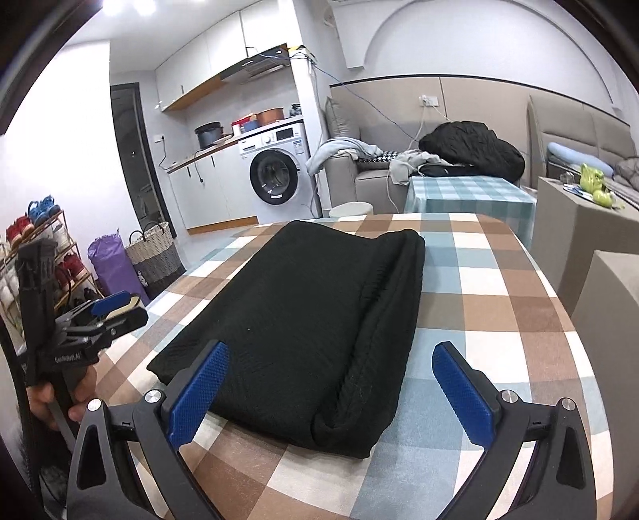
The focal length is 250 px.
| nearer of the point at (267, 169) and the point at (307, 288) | the point at (307, 288) |
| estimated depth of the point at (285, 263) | 386mm |
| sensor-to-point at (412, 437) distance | 157mm |
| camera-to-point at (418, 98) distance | 1942mm |
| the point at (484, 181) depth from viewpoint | 1197mm |
